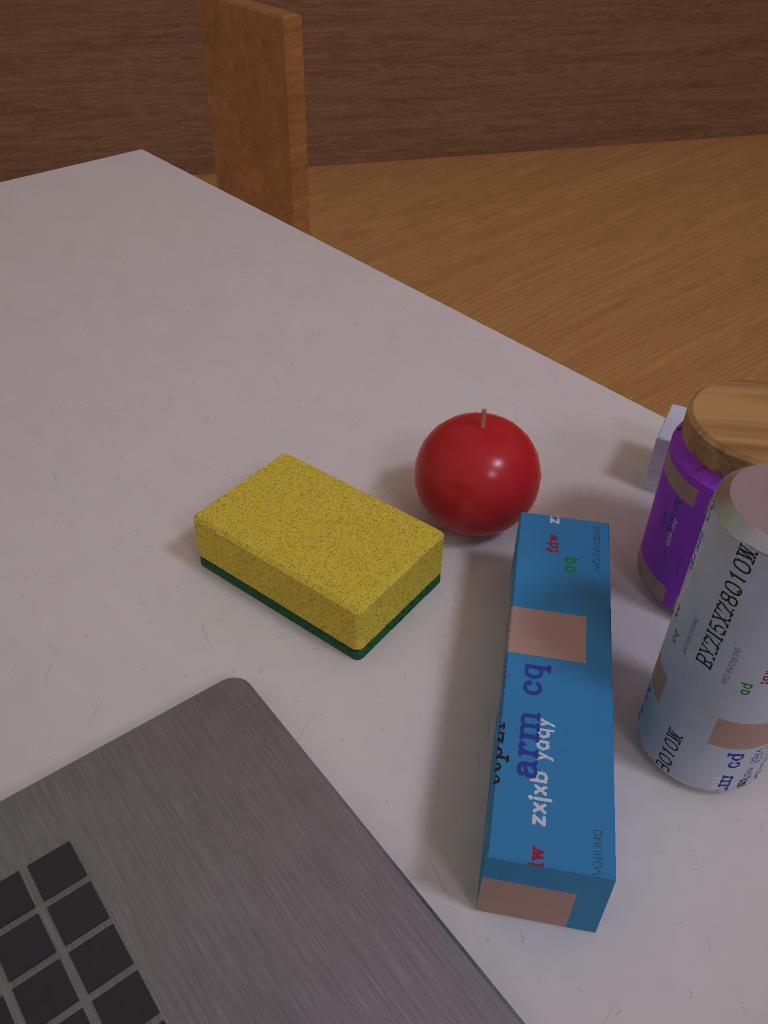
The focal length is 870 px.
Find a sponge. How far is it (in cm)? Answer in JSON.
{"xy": [320, 553], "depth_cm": 40.9}
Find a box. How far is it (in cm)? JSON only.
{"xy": [553, 733], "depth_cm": 32.8}
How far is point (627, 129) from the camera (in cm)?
333.1
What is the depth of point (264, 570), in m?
0.412
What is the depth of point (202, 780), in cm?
34.2
